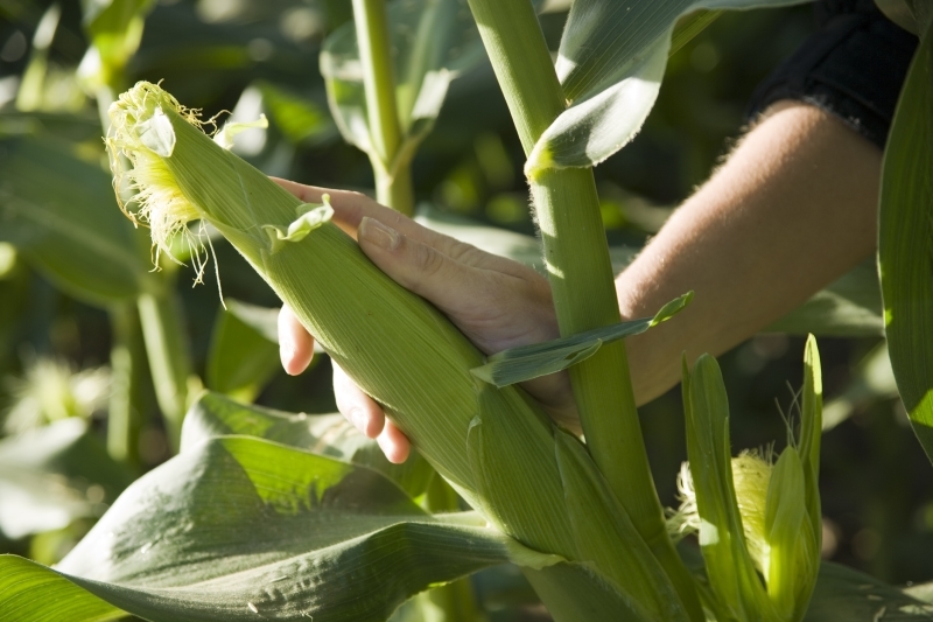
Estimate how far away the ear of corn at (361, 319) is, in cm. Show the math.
Edge pixels: (114, 104), (677, 620)
Physical size ≈ 27.8 cm
Size in pixels = √((677 - 114)² + (620 - 104)²) = 764 px
Focal length ≈ 3100 px
Distance = focal length · physical size / size in pixels = 3100 · 27.8 / 764 = 112.8 cm
